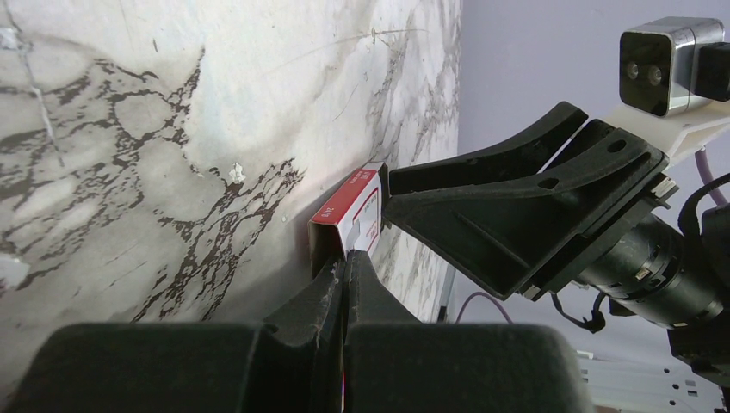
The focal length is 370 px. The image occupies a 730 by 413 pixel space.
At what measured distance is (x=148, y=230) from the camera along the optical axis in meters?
0.076

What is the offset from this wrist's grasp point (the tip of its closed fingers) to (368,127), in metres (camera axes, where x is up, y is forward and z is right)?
(0.064, 0.053, 0.008)

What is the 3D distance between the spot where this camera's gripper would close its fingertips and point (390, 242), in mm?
121

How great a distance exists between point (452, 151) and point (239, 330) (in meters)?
0.603

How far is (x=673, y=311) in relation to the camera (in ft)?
0.711

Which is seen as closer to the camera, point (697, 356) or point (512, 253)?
point (512, 253)

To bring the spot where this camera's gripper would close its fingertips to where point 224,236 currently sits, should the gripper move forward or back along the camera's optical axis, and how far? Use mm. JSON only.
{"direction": "back", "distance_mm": 51}

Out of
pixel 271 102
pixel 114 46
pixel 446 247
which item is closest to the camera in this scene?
pixel 114 46

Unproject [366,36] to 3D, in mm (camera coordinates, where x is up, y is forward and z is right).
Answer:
(88, 187, -1)

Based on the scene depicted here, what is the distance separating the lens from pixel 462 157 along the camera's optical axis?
0.220m

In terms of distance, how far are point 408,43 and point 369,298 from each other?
0.758ft

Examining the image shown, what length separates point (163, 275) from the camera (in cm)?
8.1

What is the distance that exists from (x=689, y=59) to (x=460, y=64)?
49.3cm

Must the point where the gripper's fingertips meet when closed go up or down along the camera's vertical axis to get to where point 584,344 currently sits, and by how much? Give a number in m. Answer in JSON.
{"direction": "down", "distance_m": 0.270}

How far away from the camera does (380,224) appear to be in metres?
0.200

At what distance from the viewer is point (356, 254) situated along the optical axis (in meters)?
0.135

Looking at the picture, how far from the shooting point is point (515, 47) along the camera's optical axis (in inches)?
23.75

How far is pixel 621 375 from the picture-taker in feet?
1.471

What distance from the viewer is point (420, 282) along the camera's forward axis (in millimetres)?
412

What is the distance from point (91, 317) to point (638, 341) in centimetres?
93.7

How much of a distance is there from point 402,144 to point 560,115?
0.351 ft

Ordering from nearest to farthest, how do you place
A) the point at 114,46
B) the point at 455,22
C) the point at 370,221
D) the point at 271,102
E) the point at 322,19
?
1. the point at 114,46
2. the point at 271,102
3. the point at 322,19
4. the point at 370,221
5. the point at 455,22

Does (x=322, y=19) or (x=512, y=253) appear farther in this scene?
(x=512, y=253)

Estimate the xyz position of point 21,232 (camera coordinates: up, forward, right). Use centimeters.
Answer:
(-0.3, 5.5, -5.2)

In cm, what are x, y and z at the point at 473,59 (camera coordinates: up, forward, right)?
(25.6, 62.8, 17.9)

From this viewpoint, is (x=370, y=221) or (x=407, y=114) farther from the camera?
(x=407, y=114)

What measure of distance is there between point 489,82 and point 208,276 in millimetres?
642
